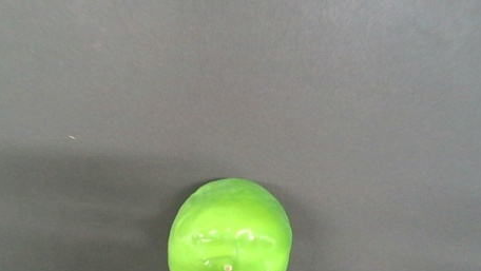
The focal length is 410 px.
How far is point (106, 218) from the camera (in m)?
0.292
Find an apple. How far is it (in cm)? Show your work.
Location: (229, 245)
Endpoints: (168, 245), (291, 245)
Apparent size = 291 - 168 = 123 px
Actual size ≈ 7.4 cm
Distance = focal length × actual size / apparent size = 410 × 7.4 / 123 = 24.7 cm
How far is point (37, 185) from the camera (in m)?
0.288
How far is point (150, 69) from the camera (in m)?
0.268
